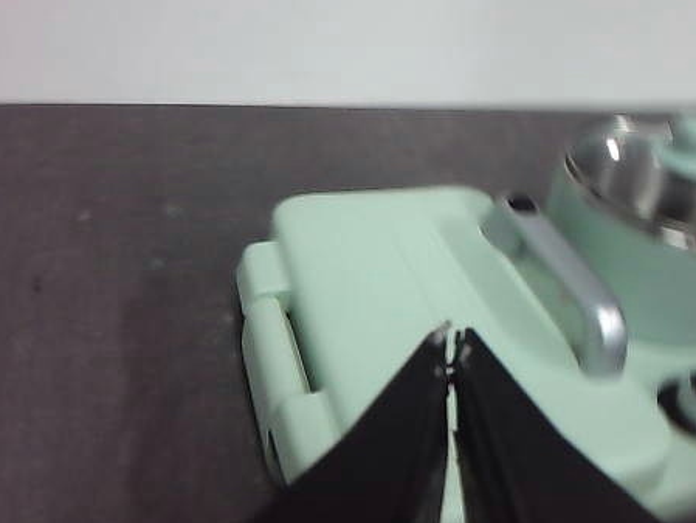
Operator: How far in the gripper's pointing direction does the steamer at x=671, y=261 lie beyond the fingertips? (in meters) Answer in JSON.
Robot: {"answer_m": 0.279}
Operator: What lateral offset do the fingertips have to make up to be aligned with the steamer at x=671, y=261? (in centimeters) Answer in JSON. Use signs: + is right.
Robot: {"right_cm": 13.2}
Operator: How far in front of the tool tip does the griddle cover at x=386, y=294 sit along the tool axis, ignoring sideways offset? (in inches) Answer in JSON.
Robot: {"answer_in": 10.0}
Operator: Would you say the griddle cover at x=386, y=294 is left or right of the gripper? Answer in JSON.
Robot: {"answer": "left"}
